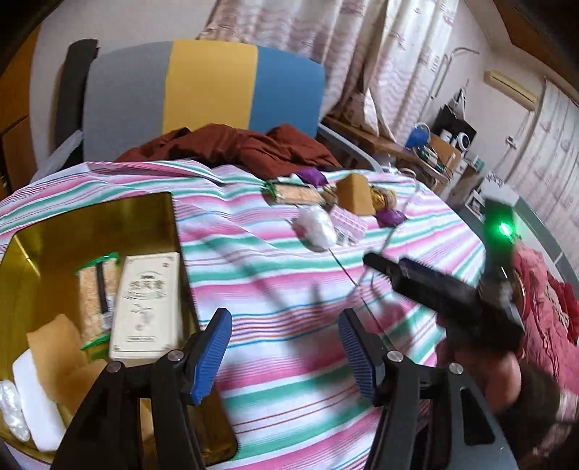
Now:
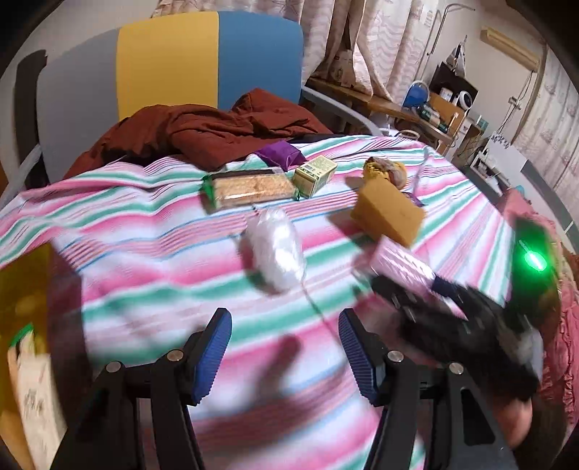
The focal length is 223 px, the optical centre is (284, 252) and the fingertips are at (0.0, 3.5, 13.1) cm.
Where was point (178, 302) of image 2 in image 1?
[260, 245]
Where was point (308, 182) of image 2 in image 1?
[331, 197]
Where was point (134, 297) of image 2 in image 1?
[231, 239]
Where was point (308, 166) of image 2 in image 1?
[331, 186]
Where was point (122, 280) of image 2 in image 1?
[218, 230]
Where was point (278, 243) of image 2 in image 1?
[322, 222]
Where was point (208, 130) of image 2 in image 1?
[265, 152]
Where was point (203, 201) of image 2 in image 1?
[264, 198]
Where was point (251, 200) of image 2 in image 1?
[296, 202]
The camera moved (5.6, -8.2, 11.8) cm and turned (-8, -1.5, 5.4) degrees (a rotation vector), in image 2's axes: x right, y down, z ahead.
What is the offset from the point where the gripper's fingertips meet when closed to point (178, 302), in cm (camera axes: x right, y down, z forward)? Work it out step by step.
Same point in image 1: (260, 245)
Lens distortion: too large to triangulate
Depth by eye ≈ 15.1 cm
Right of the camera ≈ -8.0 cm
Down from the camera ≈ 3.7 cm
From the fingertips = (right, down, depth) − fingertips = (-8.0, 3.7, 15.1) − (0.0, 3.5, 13.1) = (-8.0, 0.2, 2.0) cm
Would the fingertips close on that exact spot? no
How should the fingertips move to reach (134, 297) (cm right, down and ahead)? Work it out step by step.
Same point in image 1: (231, 239)
Lens distortion: too large to triangulate
Depth by eye ≈ 14.4 cm
Right of the camera ≈ -11.8 cm
Down from the camera ≈ 3.5 cm
From the fingertips = (right, down, depth) − fingertips = (-11.8, 3.5, 14.4) − (0.0, 3.5, 13.1) = (-11.8, 0.0, 1.3) cm
Would the fingertips close on that exact spot? no
